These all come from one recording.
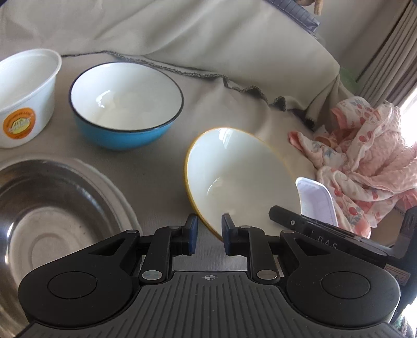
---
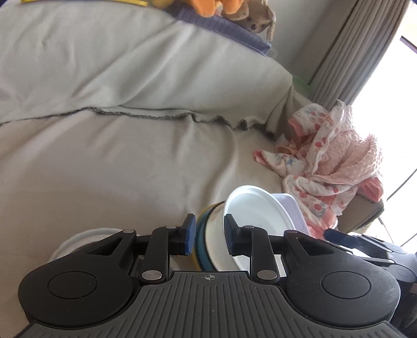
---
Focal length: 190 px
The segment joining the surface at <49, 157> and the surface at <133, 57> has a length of 293 millimetres.
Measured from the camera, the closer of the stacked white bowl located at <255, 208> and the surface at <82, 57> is the stacked white bowl located at <255, 208>.
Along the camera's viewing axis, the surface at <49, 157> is 269 millimetres out.
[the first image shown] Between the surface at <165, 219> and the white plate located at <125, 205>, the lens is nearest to the white plate located at <125, 205>.
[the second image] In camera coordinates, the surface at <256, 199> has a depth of 259 millimetres.
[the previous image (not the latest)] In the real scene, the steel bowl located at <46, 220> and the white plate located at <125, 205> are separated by 94 millimetres, point to point.
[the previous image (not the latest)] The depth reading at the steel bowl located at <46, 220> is 139 millimetres.
